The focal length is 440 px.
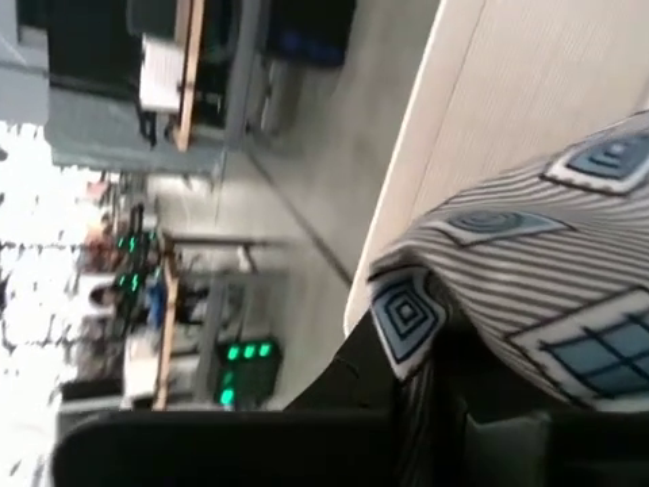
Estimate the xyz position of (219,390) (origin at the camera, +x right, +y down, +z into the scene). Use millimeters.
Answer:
(-741, 1045, 3148)

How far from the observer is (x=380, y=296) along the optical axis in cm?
8.3

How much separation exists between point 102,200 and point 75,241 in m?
0.43

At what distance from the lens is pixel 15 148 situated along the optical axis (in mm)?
4010

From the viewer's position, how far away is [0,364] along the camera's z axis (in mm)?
3493

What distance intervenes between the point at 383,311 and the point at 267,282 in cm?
313.2

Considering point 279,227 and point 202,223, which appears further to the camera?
point 202,223

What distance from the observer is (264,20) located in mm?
2262

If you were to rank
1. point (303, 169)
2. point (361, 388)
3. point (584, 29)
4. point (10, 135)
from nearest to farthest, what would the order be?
1. point (361, 388)
2. point (584, 29)
3. point (303, 169)
4. point (10, 135)

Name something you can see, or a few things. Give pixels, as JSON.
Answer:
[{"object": "pack", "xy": [632, 244]}]

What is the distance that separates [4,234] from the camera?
12.346 feet

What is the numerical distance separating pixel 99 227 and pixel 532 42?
4182 millimetres

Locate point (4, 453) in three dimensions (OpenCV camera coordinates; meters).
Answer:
(-2.358, 1.556, 3.339)

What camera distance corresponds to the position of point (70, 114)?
337.9cm

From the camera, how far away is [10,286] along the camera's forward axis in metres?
3.63

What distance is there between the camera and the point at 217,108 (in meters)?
2.54

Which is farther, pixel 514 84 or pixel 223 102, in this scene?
pixel 223 102

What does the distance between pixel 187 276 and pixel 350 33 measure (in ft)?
6.04
